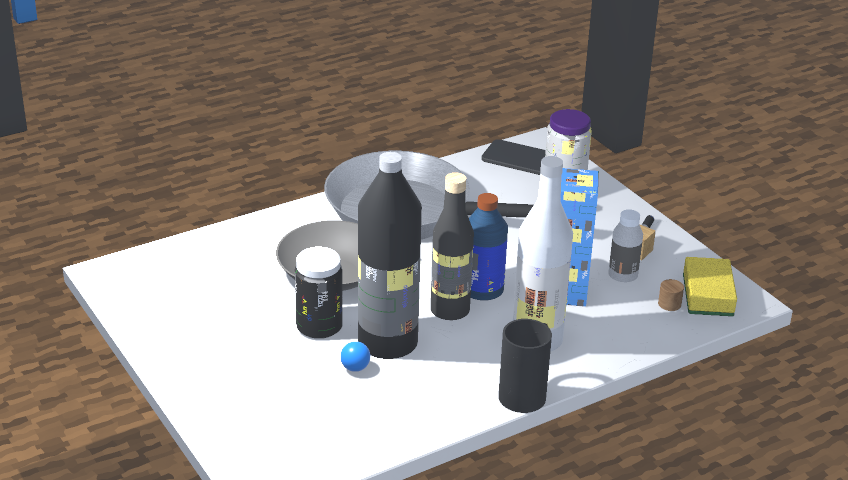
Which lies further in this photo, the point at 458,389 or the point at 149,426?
the point at 149,426

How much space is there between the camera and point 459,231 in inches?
83.81

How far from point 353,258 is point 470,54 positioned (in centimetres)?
209.4

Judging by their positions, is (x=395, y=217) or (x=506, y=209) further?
(x=506, y=209)

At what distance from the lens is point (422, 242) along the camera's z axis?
93.72 inches

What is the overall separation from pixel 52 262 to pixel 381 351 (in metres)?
1.501

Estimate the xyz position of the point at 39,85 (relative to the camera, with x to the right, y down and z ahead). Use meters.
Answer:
(-1.068, -0.429, 4.102)

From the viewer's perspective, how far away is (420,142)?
12.768ft

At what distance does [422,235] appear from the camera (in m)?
2.375

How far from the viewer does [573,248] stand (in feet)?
7.184

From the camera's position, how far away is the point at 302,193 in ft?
12.030

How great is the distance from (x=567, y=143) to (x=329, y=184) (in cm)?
39.8

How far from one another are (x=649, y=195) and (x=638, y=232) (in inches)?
57.47

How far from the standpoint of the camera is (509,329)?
2023mm

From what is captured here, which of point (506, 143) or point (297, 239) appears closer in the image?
point (297, 239)

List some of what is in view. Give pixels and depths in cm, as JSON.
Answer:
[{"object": "cylinder", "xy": [671, 295], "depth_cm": 222.5}, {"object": "bottle", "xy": [452, 254], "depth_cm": 214.2}]

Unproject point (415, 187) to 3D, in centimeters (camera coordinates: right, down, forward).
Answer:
(-1.4, -8.9, 251.2)

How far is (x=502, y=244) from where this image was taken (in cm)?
220.8
